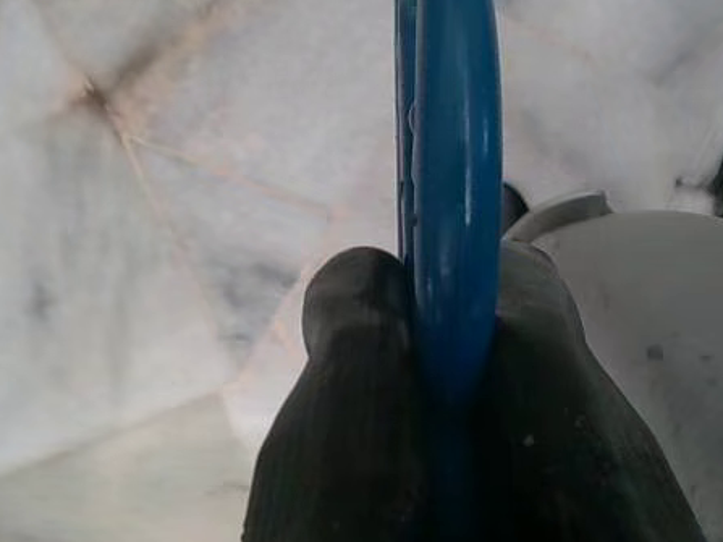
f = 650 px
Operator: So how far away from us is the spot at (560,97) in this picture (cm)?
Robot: Seen from the camera, the spot at (560,97) lies at a depth of 56.8 centimetres.
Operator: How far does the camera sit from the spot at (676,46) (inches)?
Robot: The spot at (676,46) appears at a camera distance of 21.8 inches.
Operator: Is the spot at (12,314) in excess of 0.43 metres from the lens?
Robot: yes
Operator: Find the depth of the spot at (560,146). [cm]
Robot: Measured from the camera, the spot at (560,146) is 57.5 centimetres away.
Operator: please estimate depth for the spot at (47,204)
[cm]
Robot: The z-distance from the camera to the spot at (47,204) is 63.6 centimetres.
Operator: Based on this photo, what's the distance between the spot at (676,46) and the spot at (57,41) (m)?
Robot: The segment joining the spot at (676,46) and the spot at (57,41) has a length of 0.561 metres.
